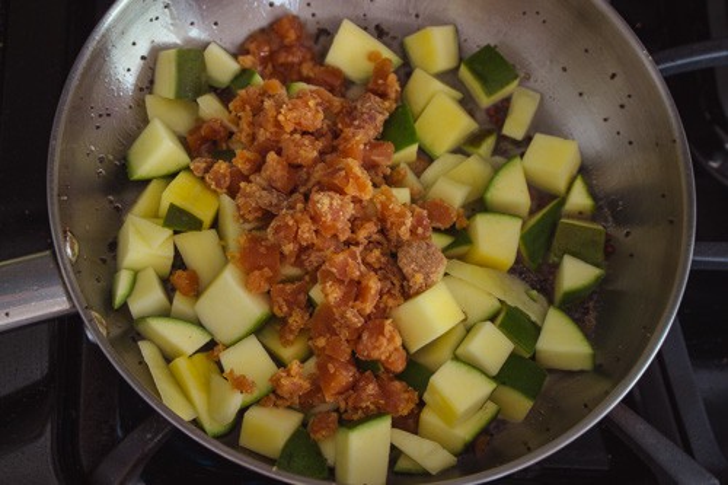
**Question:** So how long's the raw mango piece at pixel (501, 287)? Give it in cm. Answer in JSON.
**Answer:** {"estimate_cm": 4.2}

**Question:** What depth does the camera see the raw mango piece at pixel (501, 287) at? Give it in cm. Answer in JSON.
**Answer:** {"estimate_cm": 46.8}

